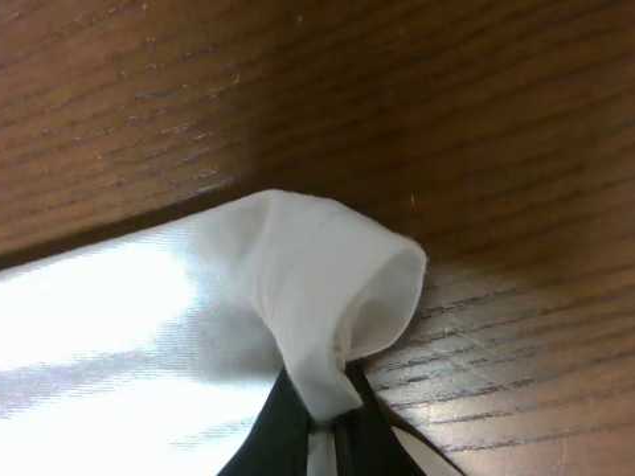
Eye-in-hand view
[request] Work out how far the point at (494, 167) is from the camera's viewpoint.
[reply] Close to 79 millimeters.
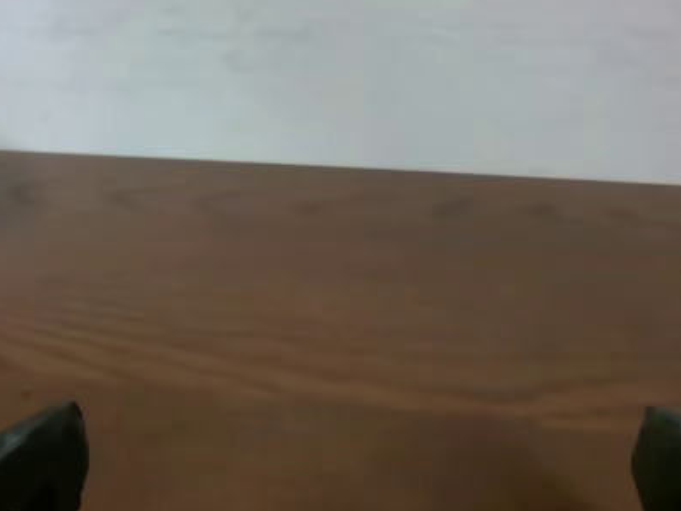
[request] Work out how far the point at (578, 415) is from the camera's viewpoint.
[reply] Close to 311 millimeters.
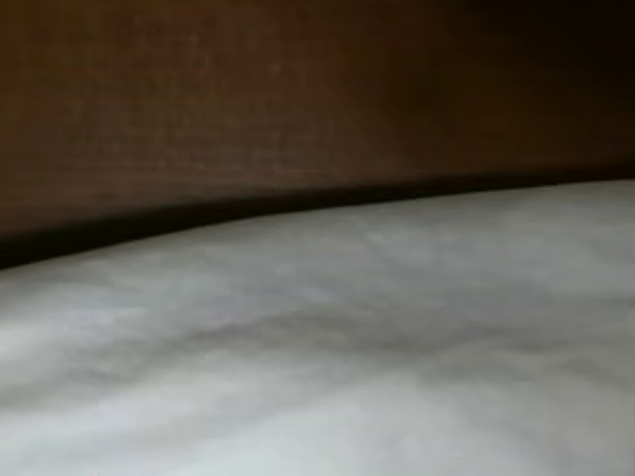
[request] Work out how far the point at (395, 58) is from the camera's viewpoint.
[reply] Close to 177 millimeters.
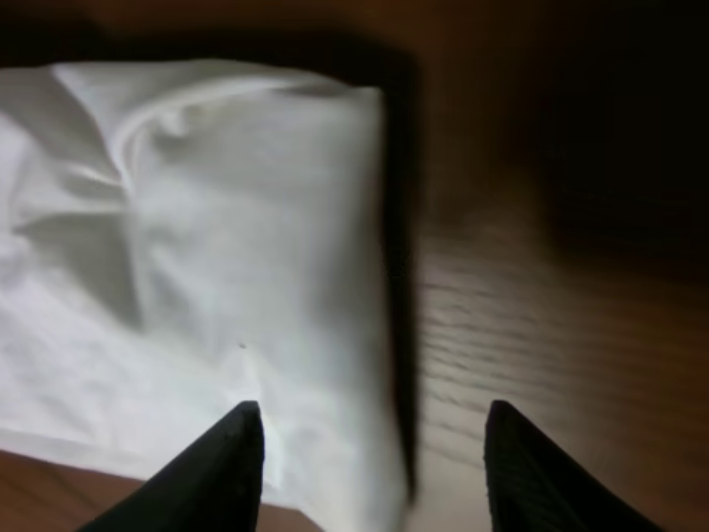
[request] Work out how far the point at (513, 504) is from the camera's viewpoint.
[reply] Close to 80 millimeters.
